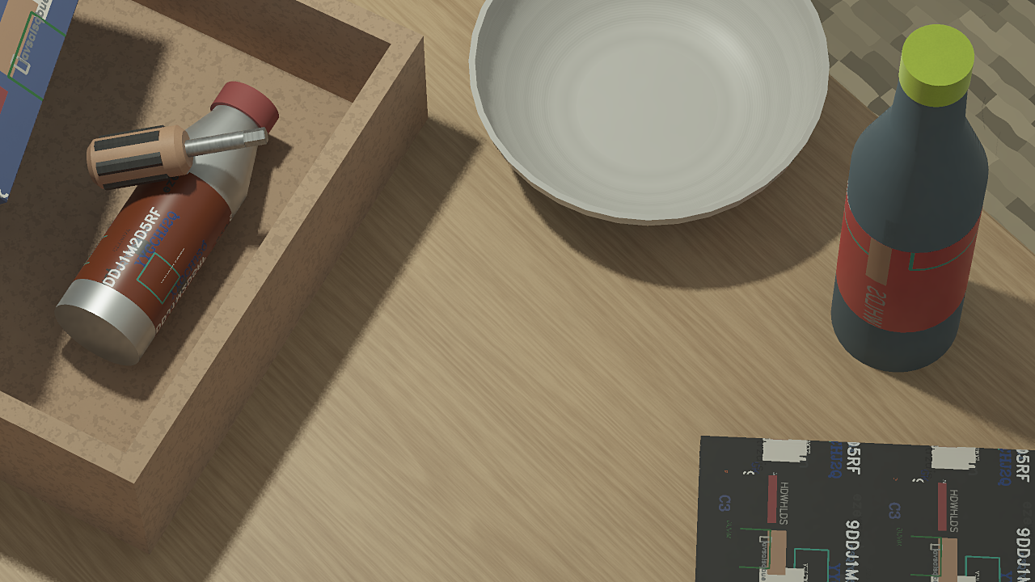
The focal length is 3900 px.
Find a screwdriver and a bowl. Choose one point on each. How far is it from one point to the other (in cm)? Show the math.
Screwdriver: at (157, 153), depth ≈ 178.1 cm
Bowl: at (648, 99), depth ≈ 186.9 cm
Difference across the image ≈ 23.0 cm
Depth difference = 186.9 - 178.1 = 8.8 cm
Straight-line distance = √(difference across the image² + depth difference²) = √(23.0² + 8.8²) = 24.6 cm
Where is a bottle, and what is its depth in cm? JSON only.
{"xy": [163, 238], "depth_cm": 178.7}
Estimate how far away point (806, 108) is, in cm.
183.7
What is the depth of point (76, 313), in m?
1.777
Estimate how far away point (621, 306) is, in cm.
182.1
